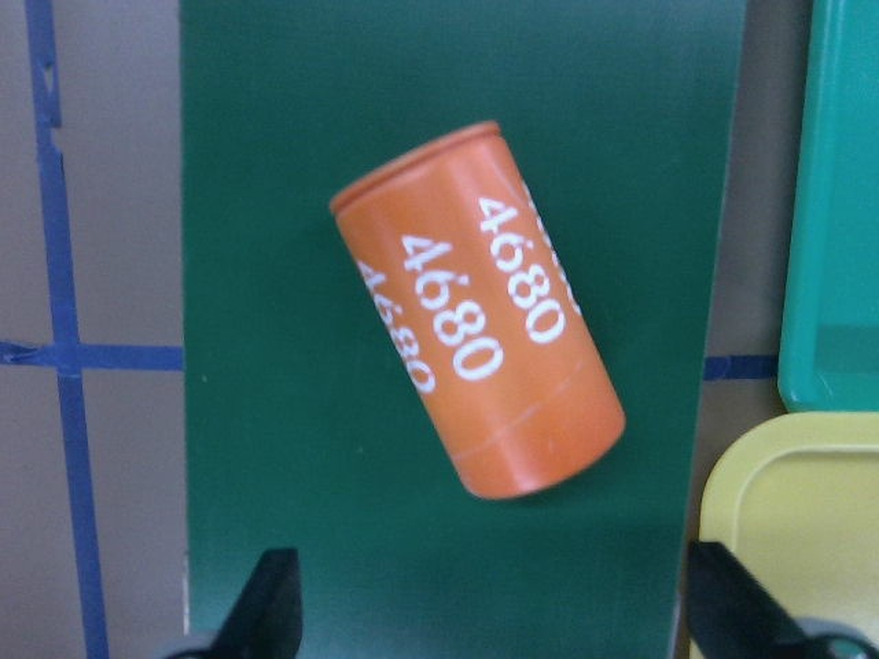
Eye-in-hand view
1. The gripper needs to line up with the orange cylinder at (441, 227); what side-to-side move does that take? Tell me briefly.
Probably 1.2 centimetres left.
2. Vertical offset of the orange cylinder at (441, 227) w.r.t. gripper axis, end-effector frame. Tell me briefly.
8.2 centimetres up in the wrist view.
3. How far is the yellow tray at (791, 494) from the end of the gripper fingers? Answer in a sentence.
I estimate 16.9 centimetres.
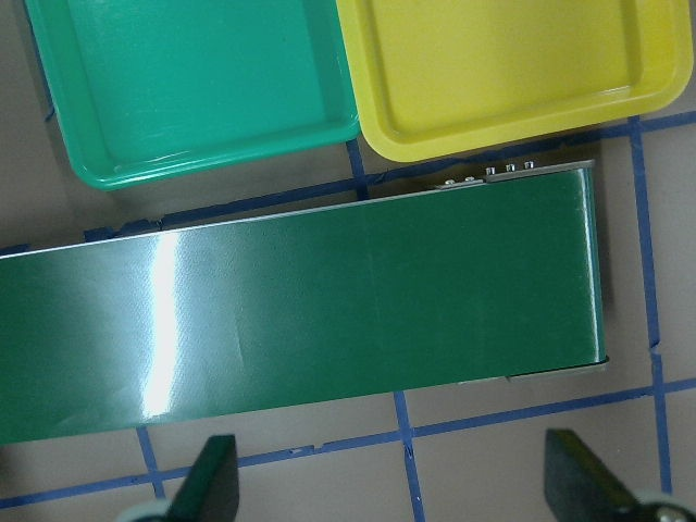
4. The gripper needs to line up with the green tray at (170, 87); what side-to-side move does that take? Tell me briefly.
Probably 16.4 centimetres left.
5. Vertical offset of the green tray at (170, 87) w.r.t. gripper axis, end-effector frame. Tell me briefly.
17.3 centimetres up in the wrist view.
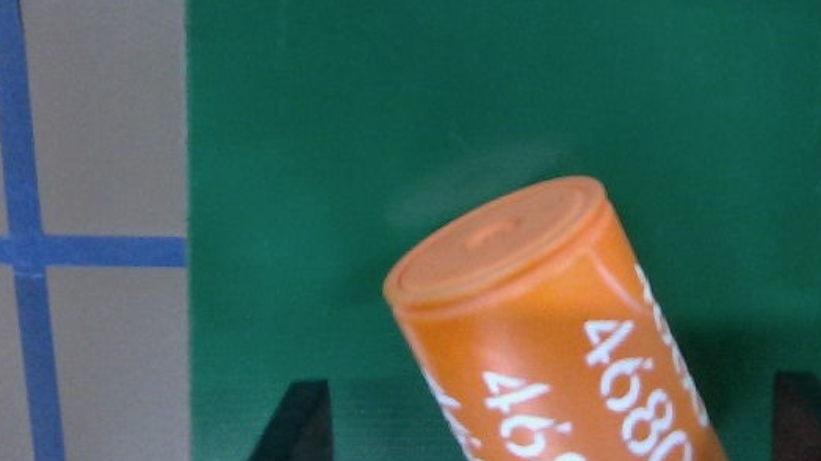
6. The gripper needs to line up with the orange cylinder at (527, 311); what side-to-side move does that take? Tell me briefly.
Probably 0.6 centimetres left.
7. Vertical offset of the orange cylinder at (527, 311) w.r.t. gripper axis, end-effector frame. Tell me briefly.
3.2 centimetres up in the wrist view.
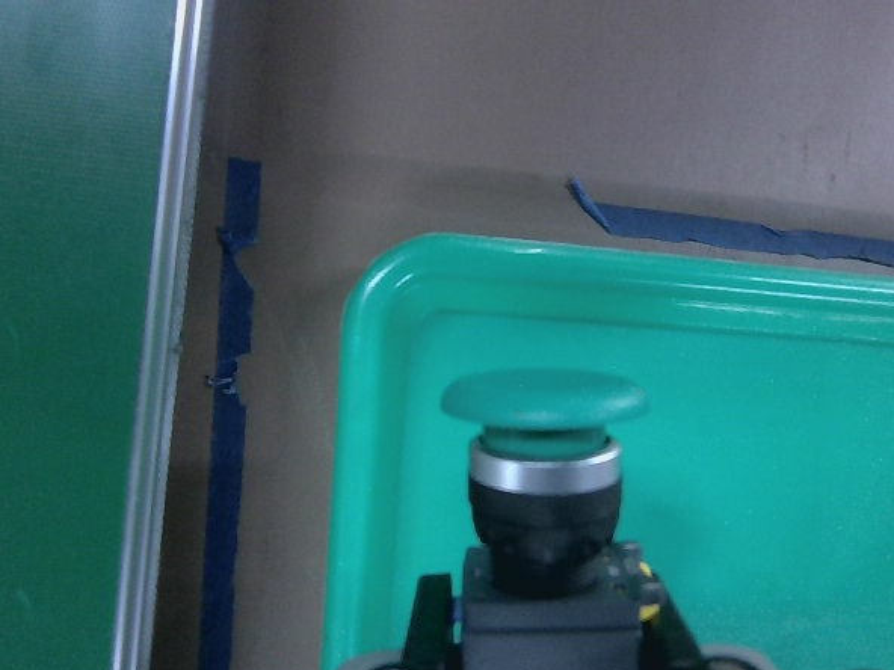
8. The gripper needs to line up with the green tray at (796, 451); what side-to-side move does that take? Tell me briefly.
Probably 9.9 centimetres right.
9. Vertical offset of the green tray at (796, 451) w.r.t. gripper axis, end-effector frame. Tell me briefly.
1.5 centimetres up in the wrist view.
